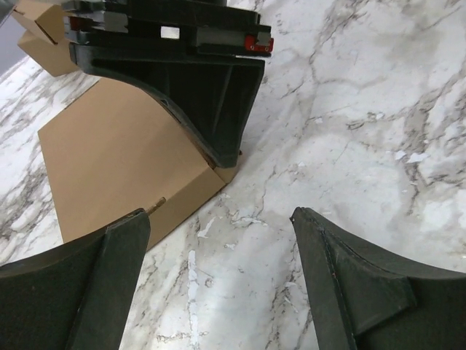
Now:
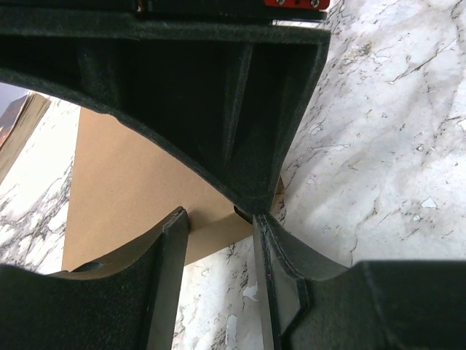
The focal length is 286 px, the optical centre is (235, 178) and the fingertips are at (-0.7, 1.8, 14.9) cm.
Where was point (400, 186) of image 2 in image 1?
[286, 157]
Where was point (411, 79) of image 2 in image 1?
[289, 97]
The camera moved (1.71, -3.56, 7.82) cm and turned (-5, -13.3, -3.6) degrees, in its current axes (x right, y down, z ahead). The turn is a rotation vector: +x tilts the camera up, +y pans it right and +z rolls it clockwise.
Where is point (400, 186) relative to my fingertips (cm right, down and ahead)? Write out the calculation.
Same point in image 1: (286, 157)
Lens distortion: small
With the camera's turn undone = (286, 157) rotated by (5, 13.3, 3.6) degrees = (362, 135)
Parallax in y = 135 − 186 = -51 px
Pixels from centre = 135 − 178 = -43 px
Depth = (focal length × move down − pixels from centre × move ahead) / parallax = (286 × (-3.56) − (-43) × 7.82) / (-51) = (-1018.16 − (-336.26)) / (-51) = -681.9 / (-51) = 13.4 cm
Right of the camera = (x − centre x) × depth / focal length = (400 − 235) × 13.4 / 286 = 7.7 cm
Down from the camera = (y − centre y) × depth / focal length = (186 − 178) × 13.4 / 286 = 0.4 cm
From the fingertips = (right, down, depth) − fingertips = (7.7, 0.4, 13.4) − (-0.7, 1.8, 14.9) = (8.4, -1.4, -1.5) cm
Would the fingertips close on that exact spot? no
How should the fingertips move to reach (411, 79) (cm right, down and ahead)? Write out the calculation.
Same point in image 1: (289, 97)
Lens distortion: small
With the camera's turn undone = (289, 97) rotated by (5, 13.3, 3.6) degrees = (372, 68)
Parallax in x = 372 − 411 = -39 px
Pixels from centre = 372 − 235 = 137 px
Depth = (focal length × move right − pixels from centre × move ahead) / parallax = (286 × 1.71 − 137 × 7.82) / (-39) = (489.06 − 1071.34) / (-39) = -582.28 / (-39) = 14.9 cm
Right of the camera = (x − centre x) × depth / focal length = (411 − 235) × 14.9 / 286 = 9.2 cm
Down from the camera = (y − centre y) × depth / focal length = (79 − 178) × 14.9 / 286 = -5.2 cm
From the fingertips = (right, down, depth) − fingertips = (9.2, -5.2, 14.9) − (-0.7, 1.8, 14.9) = (9.9, -7.0, 0.0) cm
Would the fingertips close on that exact spot? no
